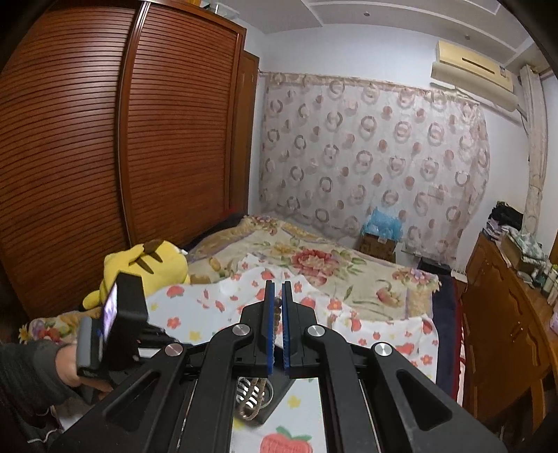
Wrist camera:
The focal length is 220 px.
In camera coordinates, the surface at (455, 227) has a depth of 1.44 metres.
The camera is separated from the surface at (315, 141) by 1.92 metres.
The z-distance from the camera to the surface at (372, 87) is 1.45 metres.
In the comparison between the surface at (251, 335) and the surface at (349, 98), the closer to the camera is the surface at (251, 335).
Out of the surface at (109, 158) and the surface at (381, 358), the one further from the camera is the surface at (109, 158).
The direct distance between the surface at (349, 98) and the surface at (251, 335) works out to 2.10 metres.
